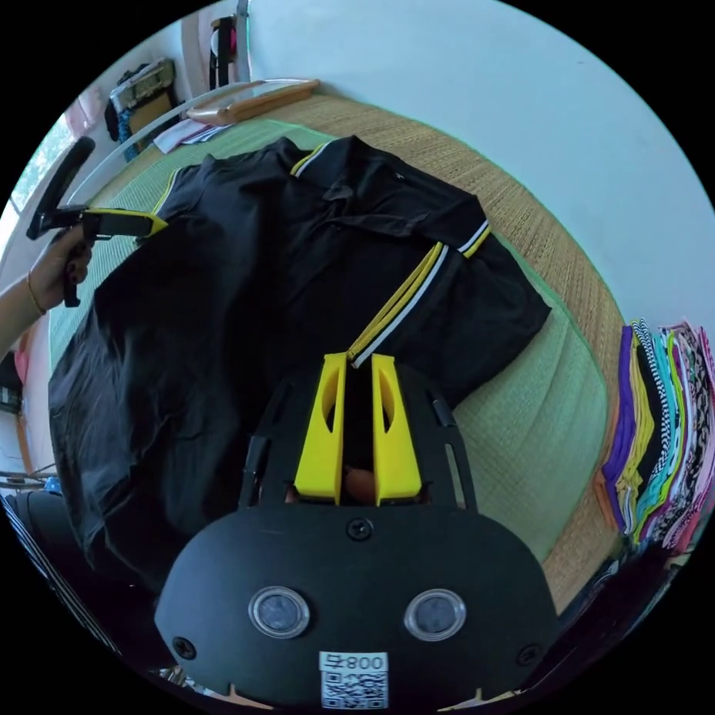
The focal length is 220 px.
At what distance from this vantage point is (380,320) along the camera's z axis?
23.4cm

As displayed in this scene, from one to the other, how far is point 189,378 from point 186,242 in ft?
0.697

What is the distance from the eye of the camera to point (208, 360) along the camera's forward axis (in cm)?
20.7

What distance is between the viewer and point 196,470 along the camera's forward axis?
17.6 cm

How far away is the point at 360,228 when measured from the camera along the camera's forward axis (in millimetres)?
258

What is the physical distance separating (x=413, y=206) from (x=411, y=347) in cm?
22.8

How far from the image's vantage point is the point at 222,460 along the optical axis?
182mm

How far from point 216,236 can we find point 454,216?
1.182 feet

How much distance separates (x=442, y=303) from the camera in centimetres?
24.3

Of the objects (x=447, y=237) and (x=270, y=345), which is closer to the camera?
(x=270, y=345)

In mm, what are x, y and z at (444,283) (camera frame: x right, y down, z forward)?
(110, -94, 250)

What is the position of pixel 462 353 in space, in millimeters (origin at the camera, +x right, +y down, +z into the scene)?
(119, -5, 228)

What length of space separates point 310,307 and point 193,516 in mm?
280

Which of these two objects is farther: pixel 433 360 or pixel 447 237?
pixel 447 237

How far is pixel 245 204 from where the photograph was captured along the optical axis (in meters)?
0.251

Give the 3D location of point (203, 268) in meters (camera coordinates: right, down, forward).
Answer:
(-0.208, -0.121, 0.234)

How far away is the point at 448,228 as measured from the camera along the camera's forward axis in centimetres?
27.1

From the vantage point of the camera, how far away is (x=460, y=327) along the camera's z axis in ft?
0.780

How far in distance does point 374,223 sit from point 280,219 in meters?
0.131

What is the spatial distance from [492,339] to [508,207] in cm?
33.7
